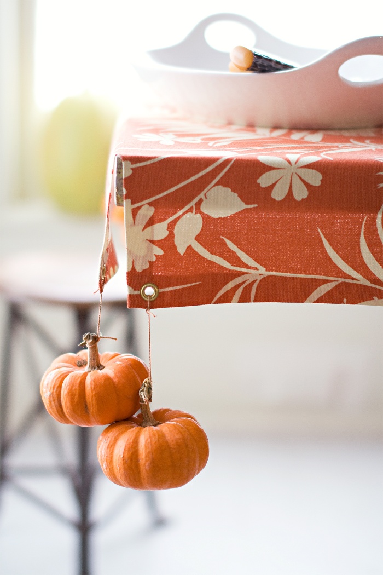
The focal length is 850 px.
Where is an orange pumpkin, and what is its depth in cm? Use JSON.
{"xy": [153, 449], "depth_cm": 60.3}
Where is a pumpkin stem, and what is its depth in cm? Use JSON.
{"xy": [145, 404], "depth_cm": 62.1}
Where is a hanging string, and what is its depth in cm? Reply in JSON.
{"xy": [149, 332], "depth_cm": 63.8}
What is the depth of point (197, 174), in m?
0.58
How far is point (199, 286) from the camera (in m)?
0.60
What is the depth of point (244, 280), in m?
0.60
